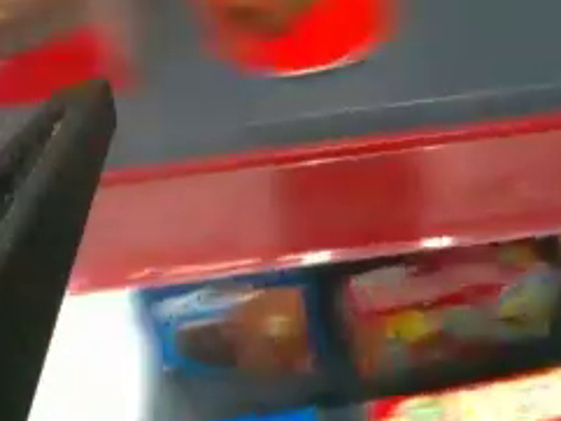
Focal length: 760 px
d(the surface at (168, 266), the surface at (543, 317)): 42.4 cm
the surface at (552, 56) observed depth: 23.1 cm
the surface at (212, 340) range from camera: 60.0 cm
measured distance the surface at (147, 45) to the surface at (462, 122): 11.0 cm
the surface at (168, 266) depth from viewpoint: 24.4 cm
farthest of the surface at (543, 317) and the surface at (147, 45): the surface at (543, 317)
